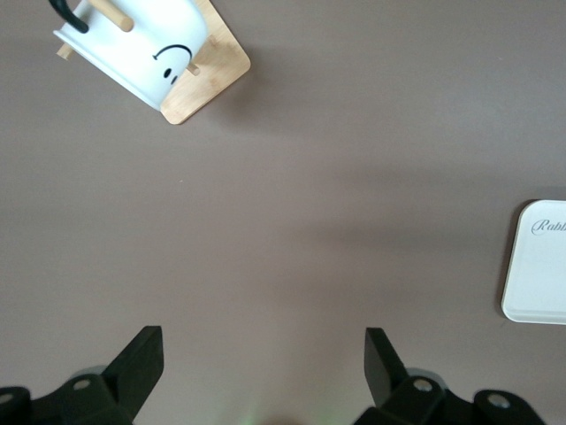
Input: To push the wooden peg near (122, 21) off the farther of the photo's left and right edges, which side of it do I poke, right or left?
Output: Left.
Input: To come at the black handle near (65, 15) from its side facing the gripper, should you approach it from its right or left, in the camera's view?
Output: Right.
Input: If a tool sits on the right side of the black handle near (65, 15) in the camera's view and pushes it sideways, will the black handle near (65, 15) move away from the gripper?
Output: Yes.
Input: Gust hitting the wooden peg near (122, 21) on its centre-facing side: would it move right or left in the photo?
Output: Left.
